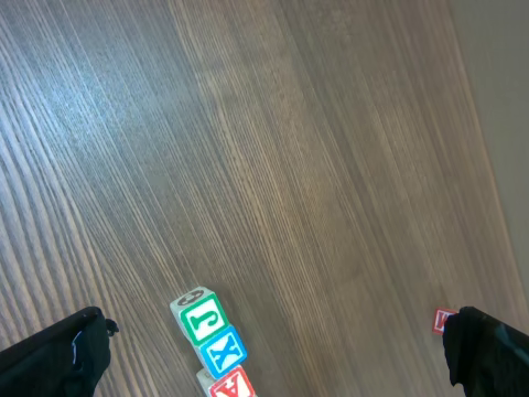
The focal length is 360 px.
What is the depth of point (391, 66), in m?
0.415
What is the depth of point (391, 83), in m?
0.414
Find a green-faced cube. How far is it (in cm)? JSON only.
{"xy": [197, 310], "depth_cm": 25.8}
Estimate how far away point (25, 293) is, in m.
0.232
